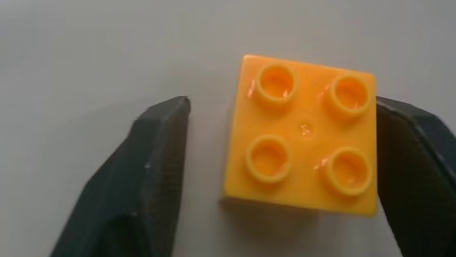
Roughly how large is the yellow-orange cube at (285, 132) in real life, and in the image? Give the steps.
True span ~ 3.3 cm
Edges: (232, 125), (375, 145)
Span in the image = sqrt((375 - 232)**2 + (145 - 125)**2) = 144 px
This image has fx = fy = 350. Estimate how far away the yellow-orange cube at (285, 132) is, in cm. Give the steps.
Distance from the camera = focal length * true span / span in the image = 350 * 3.3 / 144 = 8.0 cm
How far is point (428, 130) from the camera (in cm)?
7.6
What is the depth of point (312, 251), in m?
0.09
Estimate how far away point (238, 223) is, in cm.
9.3
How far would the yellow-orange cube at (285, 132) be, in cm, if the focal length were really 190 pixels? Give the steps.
Distance from the camera = focal length * true span / span in the image = 190 * 3.3 / 144 = 4.4 cm
